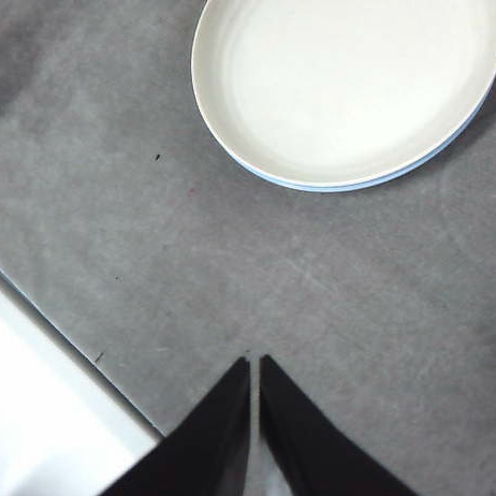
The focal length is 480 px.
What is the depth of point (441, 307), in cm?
29.4
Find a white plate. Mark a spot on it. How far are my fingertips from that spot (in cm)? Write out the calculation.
Where the fingertips would meet: pixel (256, 372), depth ≈ 12.3 cm
White plate: pixel (327, 96), depth ≈ 33.9 cm
Ahead = object depth - fingertip depth = 33.9 - 12.3 = 21.6 cm
Right of the fingertips ≈ 5.2 cm
Down from the fingertips ≈ -14.2 cm
Distance = √(ahead² + right² + down²) = √(21.6² + 5.2² + (-14.2)²) = 26.4 cm
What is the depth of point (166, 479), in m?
0.071
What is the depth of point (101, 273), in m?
0.372
